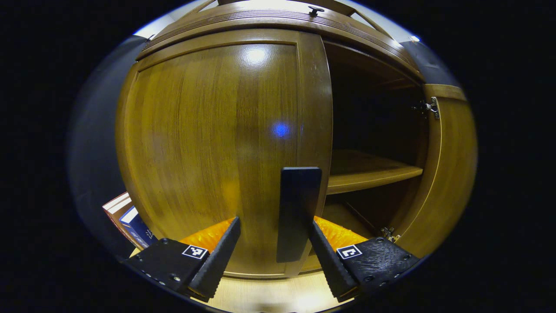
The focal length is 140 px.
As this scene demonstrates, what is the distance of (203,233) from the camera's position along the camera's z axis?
0.308 feet

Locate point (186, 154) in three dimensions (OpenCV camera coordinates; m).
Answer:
(-0.087, -0.003, 0.115)

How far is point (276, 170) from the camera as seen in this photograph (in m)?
0.130

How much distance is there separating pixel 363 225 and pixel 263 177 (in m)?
0.467

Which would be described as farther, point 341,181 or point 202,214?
point 341,181

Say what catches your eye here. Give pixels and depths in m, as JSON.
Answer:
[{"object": "shelf", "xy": [369, 171], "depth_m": 0.192}]

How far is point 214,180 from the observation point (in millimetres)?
126

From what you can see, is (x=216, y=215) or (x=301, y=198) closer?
(x=301, y=198)

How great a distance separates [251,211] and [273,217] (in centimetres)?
2.6

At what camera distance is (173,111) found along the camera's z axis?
0.100 metres

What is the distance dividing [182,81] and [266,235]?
0.729 ft

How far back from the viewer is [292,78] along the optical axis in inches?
4.30

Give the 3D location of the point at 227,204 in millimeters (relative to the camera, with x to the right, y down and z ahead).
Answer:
(-52, 57, 134)

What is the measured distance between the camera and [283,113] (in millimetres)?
117

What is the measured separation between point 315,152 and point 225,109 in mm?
94

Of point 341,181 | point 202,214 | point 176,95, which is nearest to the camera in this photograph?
point 176,95

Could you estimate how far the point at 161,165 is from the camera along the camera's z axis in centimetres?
11.2

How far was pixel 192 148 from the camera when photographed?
0.114m
